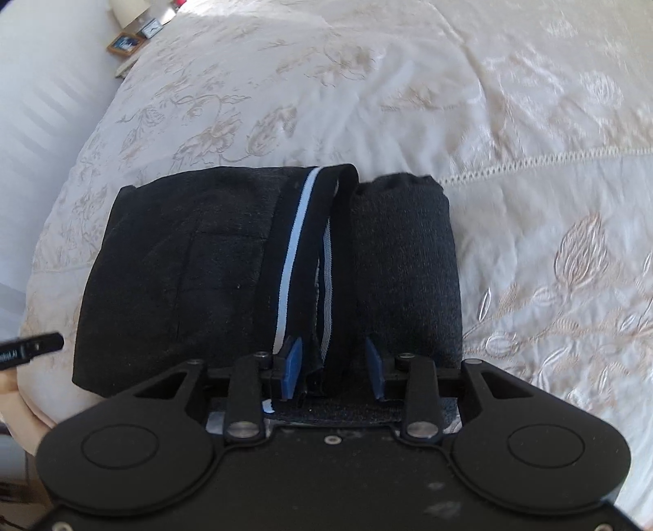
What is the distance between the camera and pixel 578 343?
0.14 meters

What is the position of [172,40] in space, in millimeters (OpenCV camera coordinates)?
(-501, -710, 627)

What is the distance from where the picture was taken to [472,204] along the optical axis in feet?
0.63

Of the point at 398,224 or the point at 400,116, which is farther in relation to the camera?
the point at 400,116

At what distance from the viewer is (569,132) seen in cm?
17.1

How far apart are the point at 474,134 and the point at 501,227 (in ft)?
0.27

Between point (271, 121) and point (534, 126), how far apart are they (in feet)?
0.82

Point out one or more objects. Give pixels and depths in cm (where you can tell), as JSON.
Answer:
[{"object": "white wall", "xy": [41, 103]}, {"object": "bed", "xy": [530, 163], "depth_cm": 18.1}]

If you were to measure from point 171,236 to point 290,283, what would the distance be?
0.10m

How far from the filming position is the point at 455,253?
181 mm

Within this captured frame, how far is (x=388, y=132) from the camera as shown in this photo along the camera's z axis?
0.23 m

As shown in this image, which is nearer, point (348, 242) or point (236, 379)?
point (236, 379)

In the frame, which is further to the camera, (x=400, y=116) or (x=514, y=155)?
(x=400, y=116)

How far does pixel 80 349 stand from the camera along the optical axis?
0.17 meters

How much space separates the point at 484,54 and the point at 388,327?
29.0 centimetres

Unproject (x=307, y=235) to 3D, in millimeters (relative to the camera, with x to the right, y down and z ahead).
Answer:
(-16, -20, 165)

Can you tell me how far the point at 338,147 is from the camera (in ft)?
0.80

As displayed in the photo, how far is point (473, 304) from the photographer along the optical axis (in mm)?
175
